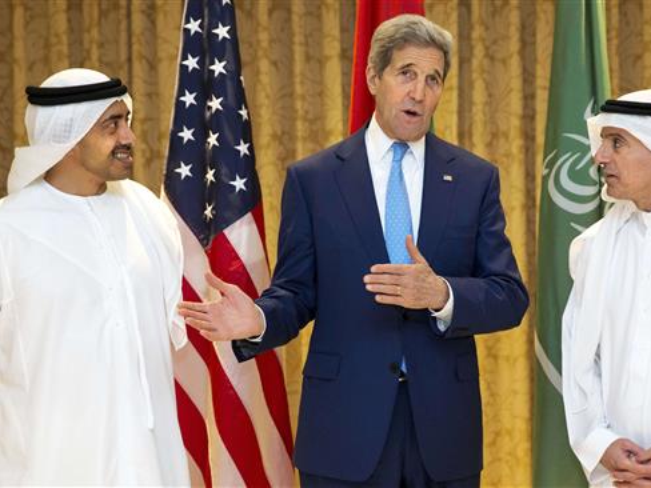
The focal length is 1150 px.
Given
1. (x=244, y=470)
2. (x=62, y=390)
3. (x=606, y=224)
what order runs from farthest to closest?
(x=244, y=470)
(x=606, y=224)
(x=62, y=390)

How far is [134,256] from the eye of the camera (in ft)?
10.5

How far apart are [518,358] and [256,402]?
187 cm

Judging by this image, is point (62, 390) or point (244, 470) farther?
point (244, 470)

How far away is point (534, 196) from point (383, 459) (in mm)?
2834

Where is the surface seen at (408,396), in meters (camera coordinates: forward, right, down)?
(3.28, 0.24, 0.44)

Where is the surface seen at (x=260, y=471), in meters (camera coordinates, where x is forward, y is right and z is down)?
(4.29, -0.24, 0.84)

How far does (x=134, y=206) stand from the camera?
10.9 ft

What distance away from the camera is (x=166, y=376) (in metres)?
3.24

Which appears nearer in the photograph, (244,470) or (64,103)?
(64,103)

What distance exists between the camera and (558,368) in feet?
14.6

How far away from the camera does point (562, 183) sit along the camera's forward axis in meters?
4.48

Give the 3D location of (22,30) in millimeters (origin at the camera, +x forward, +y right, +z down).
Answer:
(5818, -1514, -1069)

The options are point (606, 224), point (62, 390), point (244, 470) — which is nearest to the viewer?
point (62, 390)

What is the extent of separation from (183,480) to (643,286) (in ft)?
4.71

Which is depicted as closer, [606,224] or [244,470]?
[606,224]

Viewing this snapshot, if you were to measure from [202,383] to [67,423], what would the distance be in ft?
4.04

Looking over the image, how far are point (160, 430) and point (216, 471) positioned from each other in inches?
45.3

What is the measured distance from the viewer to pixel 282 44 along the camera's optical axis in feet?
19.1

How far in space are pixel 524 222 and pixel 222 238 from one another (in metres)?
2.04

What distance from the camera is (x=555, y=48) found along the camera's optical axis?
4547 millimetres

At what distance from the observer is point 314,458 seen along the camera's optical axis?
3.32m

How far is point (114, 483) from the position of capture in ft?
9.95
